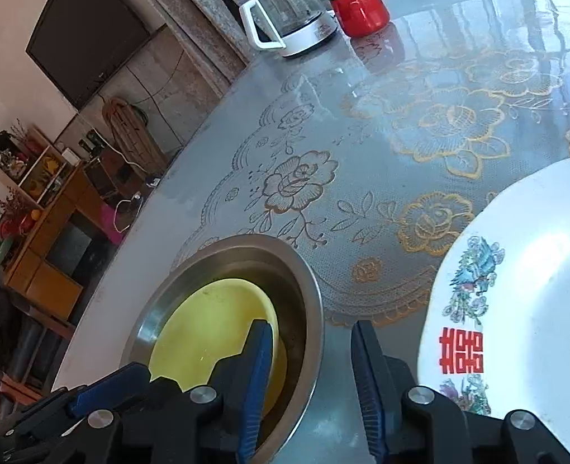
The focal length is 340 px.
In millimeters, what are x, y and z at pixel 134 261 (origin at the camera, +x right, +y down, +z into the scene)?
(-213, 41, 454)

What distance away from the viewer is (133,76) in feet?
5.044

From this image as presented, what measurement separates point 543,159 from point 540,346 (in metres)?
0.150

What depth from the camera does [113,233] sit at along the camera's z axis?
7.709 ft

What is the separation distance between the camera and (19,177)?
2251 millimetres

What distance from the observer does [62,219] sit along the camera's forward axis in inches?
91.47

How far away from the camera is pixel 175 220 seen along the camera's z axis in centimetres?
45.4

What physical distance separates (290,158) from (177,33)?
1078mm

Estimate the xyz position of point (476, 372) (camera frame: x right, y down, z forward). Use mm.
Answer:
(76, 56, 114)

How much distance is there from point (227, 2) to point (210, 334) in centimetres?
105.8

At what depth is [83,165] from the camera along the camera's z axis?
2.336 m

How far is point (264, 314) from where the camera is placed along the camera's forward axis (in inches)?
7.84

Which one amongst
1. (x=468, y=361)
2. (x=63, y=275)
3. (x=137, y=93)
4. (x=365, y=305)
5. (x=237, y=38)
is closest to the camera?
(x=468, y=361)

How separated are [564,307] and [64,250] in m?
3.138

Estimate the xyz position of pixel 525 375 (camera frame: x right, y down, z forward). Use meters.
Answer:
(0.103, 0.063, 0.113)

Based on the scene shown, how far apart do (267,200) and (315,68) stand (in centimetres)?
31.0

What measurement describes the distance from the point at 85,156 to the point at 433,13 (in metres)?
2.581

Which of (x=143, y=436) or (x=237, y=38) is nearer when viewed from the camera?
(x=143, y=436)

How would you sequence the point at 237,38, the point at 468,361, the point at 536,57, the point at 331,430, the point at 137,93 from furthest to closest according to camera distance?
the point at 137,93
the point at 237,38
the point at 536,57
the point at 331,430
the point at 468,361

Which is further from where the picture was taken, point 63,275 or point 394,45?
point 63,275

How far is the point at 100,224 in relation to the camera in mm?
2487

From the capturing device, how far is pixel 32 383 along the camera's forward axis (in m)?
1.988

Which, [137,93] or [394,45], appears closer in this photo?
[394,45]
